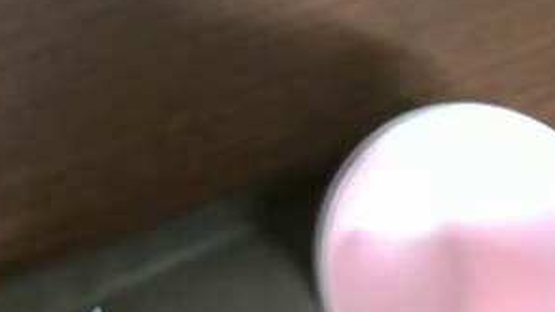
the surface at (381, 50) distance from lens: 0.242 metres.
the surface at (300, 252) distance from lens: 0.218 metres.
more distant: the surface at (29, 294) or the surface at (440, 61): The surface at (440, 61).
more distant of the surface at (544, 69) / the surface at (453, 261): The surface at (544, 69).
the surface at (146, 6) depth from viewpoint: 0.242 metres.
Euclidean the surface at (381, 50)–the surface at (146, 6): 0.087 metres.
